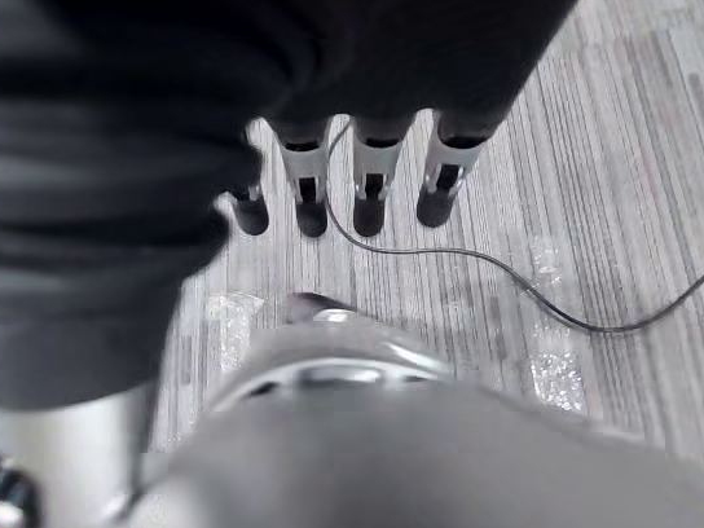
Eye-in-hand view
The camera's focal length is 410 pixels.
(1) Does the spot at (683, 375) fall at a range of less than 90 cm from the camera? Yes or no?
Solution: yes
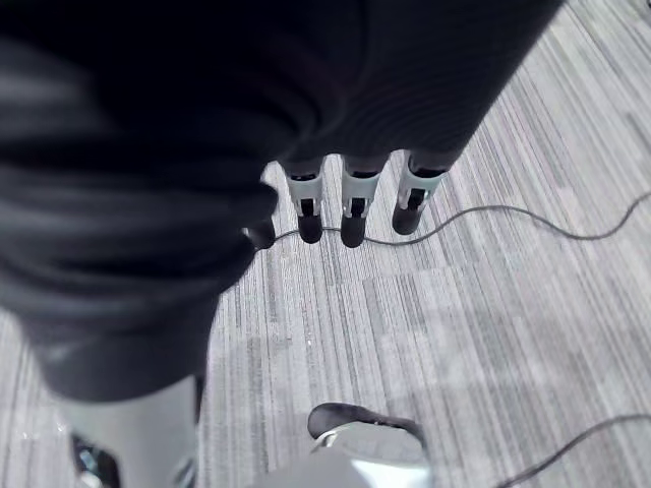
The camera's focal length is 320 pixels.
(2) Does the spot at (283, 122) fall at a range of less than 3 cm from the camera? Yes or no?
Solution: no
